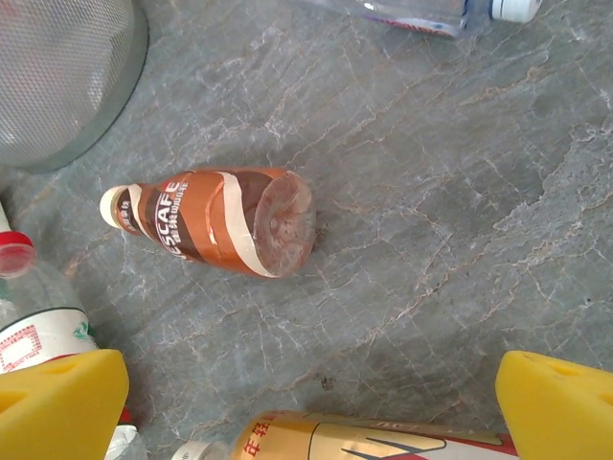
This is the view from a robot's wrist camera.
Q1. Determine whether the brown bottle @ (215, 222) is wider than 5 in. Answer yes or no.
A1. no

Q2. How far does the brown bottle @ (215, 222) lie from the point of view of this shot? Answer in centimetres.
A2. 18.5 cm

